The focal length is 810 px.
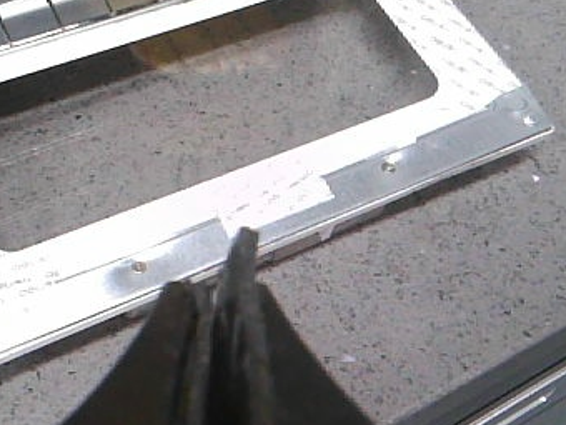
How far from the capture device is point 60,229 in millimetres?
371

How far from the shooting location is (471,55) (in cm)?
40.0

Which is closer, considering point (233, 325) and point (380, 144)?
point (233, 325)

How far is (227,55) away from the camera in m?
0.438

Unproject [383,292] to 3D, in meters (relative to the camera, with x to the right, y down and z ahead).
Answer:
(0.044, 0.035, 0.369)

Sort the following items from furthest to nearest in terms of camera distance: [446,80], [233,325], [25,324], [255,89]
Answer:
[255,89] → [446,80] → [25,324] → [233,325]

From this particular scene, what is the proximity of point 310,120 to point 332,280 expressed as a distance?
91 mm

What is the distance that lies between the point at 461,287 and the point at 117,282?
15.4 cm

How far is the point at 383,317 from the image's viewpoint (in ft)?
1.188

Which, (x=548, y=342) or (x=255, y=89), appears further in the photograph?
(x=255, y=89)

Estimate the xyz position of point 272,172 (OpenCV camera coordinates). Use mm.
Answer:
(-5, -18, 358)

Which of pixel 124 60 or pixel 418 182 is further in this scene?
pixel 124 60

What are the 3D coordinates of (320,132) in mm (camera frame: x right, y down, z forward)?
(19, -41, 415)

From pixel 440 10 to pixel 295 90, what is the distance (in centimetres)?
8.3

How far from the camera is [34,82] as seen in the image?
415 mm

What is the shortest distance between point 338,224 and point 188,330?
0.251 m

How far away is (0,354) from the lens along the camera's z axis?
11.90 inches

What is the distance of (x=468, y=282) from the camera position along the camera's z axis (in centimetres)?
37.6

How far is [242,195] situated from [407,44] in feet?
0.427

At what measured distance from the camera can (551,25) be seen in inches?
18.58

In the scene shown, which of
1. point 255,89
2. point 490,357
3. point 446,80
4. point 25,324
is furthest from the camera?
point 255,89

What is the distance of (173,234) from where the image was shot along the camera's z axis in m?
0.336
